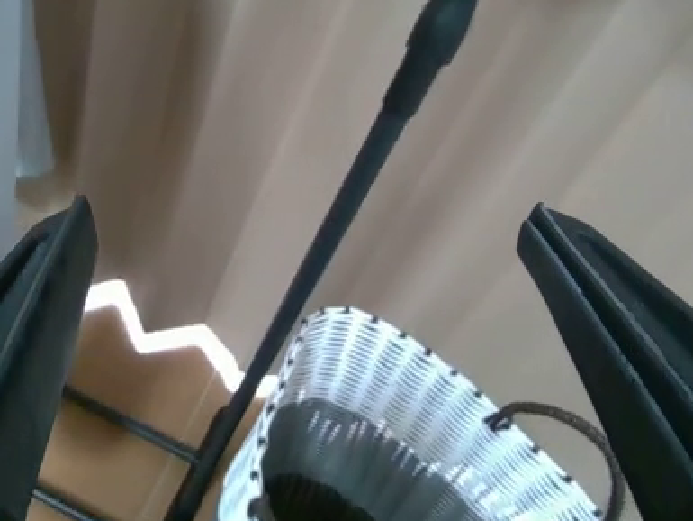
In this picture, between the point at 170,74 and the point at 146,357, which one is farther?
the point at 146,357

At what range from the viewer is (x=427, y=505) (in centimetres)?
68.6

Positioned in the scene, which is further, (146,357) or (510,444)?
(146,357)

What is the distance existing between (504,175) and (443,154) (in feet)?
0.247

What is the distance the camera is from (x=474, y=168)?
70.7 cm

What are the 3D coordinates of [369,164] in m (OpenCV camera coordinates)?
(0.016, -0.071, 0.444)

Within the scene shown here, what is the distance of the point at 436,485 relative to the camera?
671 millimetres

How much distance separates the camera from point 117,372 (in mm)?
902

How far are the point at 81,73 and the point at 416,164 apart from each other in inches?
17.00

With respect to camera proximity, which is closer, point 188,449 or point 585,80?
point 585,80

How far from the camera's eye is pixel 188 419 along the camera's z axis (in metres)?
0.914

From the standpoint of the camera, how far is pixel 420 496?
0.692 meters

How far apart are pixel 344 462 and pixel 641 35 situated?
565 mm

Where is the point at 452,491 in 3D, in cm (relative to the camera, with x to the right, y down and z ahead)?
(11.1, 24.7, 65.5)

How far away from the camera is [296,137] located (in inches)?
27.88

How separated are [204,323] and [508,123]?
0.564m

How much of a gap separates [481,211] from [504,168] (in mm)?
65

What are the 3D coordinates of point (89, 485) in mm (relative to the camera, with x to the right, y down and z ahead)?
(-358, 314, 785)

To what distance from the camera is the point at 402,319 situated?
2.881 ft

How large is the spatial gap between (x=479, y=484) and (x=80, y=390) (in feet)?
1.934

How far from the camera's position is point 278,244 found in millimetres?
820
